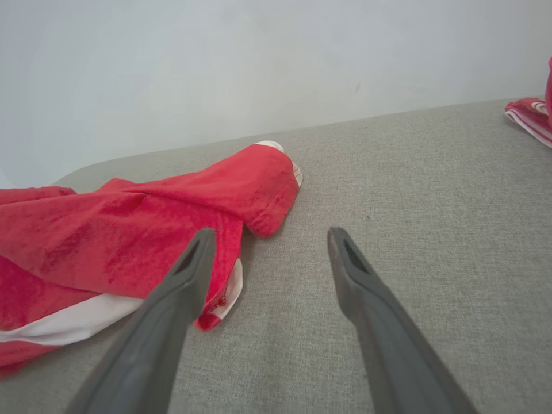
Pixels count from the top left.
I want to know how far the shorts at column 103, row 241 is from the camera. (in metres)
The camera is 0.173 m from the shorts at column 103, row 241.

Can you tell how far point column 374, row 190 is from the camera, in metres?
I'd estimate 0.221 m.

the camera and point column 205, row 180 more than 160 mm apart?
yep

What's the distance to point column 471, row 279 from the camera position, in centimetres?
14.3 cm.

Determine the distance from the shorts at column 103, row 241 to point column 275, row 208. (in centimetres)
My estimate is 11.4 cm.

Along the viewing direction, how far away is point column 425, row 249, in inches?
6.5 in from the camera.

